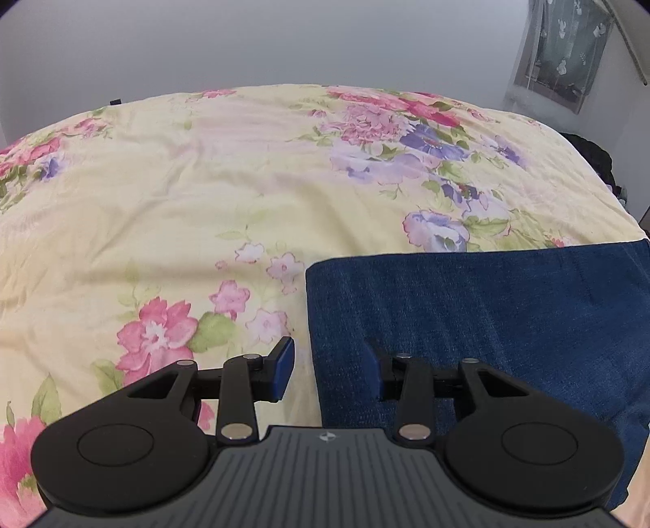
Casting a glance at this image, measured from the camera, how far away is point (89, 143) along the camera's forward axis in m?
0.386

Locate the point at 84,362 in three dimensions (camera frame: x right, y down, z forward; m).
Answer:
(-0.185, 0.069, 0.168)

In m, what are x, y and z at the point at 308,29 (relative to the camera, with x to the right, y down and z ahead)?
(-0.097, -1.240, 1.187)

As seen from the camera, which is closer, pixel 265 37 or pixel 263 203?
pixel 263 203

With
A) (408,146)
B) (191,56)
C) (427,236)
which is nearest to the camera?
(427,236)

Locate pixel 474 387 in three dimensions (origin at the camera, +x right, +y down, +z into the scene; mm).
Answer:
(43, 34, 76)

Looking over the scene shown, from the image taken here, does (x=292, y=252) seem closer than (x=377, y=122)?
Yes

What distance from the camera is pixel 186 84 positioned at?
1.316 metres

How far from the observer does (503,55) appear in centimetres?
131.4

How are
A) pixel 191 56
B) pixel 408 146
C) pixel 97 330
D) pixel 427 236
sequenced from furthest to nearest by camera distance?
pixel 191 56 > pixel 408 146 > pixel 427 236 > pixel 97 330

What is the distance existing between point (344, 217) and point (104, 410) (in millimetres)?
256

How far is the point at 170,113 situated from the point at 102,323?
0.439 m

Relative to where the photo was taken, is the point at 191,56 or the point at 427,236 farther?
the point at 191,56

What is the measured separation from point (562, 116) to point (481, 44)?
982 mm

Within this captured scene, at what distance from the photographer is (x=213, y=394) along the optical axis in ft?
0.295

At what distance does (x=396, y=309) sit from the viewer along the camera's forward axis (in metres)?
0.225

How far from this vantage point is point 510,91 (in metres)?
1.526

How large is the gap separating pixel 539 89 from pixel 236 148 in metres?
2.275

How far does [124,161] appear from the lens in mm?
342

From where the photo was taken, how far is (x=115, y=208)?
0.273m

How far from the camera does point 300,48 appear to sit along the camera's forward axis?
126.7cm

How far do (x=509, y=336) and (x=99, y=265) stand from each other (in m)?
0.368

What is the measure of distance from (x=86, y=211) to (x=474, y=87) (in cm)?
204.1
